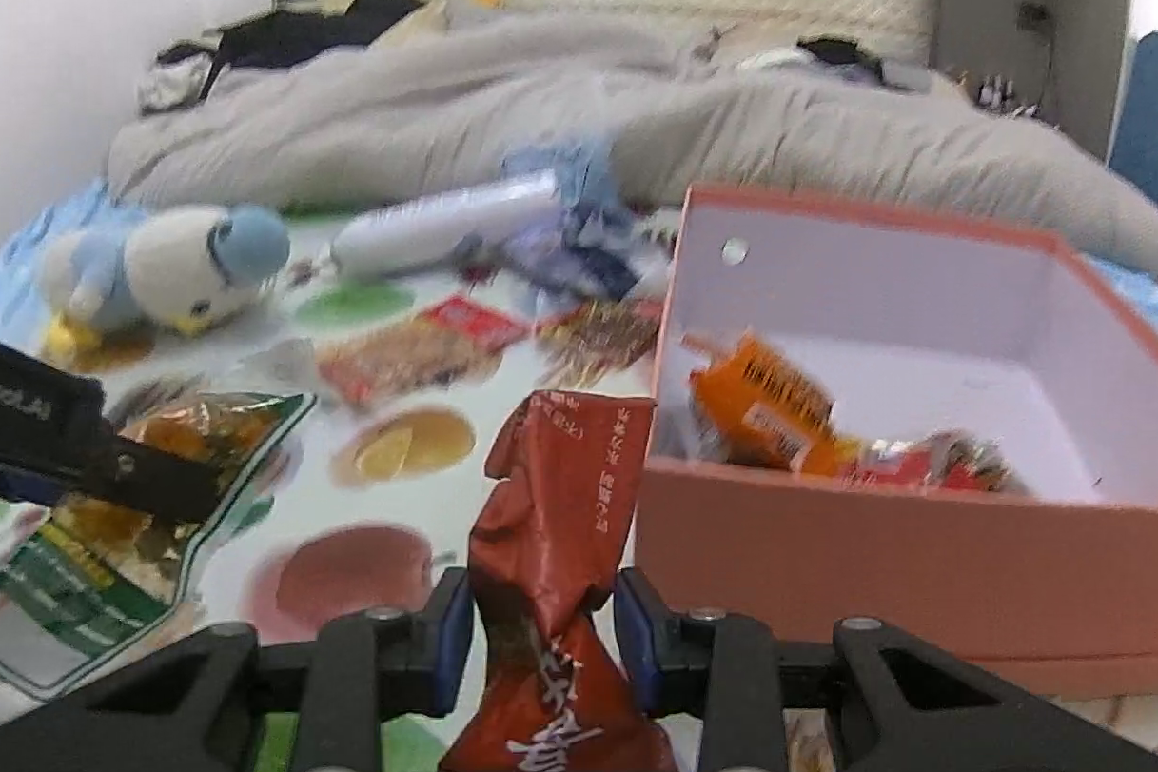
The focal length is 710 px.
Does nudging the plush penguin located at (x=182, y=270) on its left side, as the camera sees it, move it closer or farther, relative to the dark red snack packet located at (x=567, y=459)?
closer
Which way should a wrist camera swing, left or right, to re-center its view from the plush penguin located at (x=182, y=270) to the white bottle located at (x=424, y=231)?
right
If this were one lens of a stereo pair, which would show the smaller disparity between left and right images: the plush penguin located at (x=182, y=270) or the dark red snack packet located at (x=567, y=459)?
the plush penguin
Relative to the dark red snack packet located at (x=567, y=459), does the plush penguin located at (x=182, y=270) belong to the background or the foreground of the shot?
the background
If the picture were mirrored top-to-bottom, would the white bottle located at (x=424, y=231) then sit nearer the bottom edge than the dark red snack packet located at (x=567, y=459)?
yes
